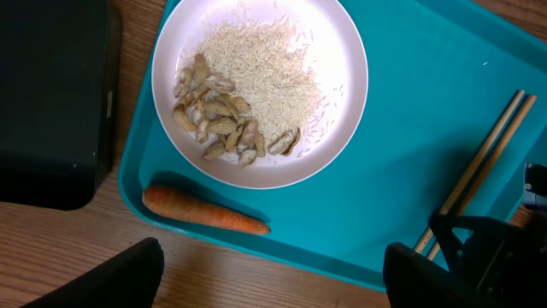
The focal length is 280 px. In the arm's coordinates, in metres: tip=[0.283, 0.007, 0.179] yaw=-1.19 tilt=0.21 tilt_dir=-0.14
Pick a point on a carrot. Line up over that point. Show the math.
Carrot: pixel (173, 204)
Going straight down, the gripper lands at: (254, 142)
Gap right in the picture ≈ -0.076 m
Gap up in the picture ≈ -0.057 m
Picture right, in the arm's axes = (cos(yaw), sin(yaw)) = (cos(-1.19), sin(-1.19)) = (0.372, -0.928)
Picture up, in the arm's axes = (-sin(yaw), cos(yaw)) = (0.928, 0.372)
Move = gap right · picture right + gap up · picture up = -0.076 · (0.372, -0.928) + (-0.057) · (0.928, 0.372) = (-0.081, 0.049) m
Target = tip + move = (0.283, 0.007) + (-0.081, 0.049) = (0.202, 0.056) m
Distance to move = √((-0.081)² + 0.049²) = 0.095 m
Lined up already (within 0.02 m)? 0.095 ≥ 0.02, so no
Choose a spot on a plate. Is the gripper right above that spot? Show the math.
Plate: pixel (320, 18)
Going straight down, the gripper lands at: (254, 142)
Gap right in the picture ≈ 0.058 m
Gap up in the picture ≈ 0.108 m
Picture right, in the arm's axes = (cos(yaw), sin(yaw)) = (cos(-1.19), sin(-1.19)) = (0.372, -0.928)
Picture up, in the arm's axes = (-sin(yaw), cos(yaw)) = (0.928, 0.372)
Move = gap right · picture right + gap up · picture up = 0.058 · (0.372, -0.928) + 0.108 · (0.928, 0.372) = (0.122, -0.014) m
Target = tip + move = (0.283, 0.007) + (0.122, -0.014) = (0.405, -0.007) m
Distance to move = √(0.122² + (-0.014)²) = 0.123 m
Lined up (within 0.02 m)? 0.123 ≥ 0.02, so no
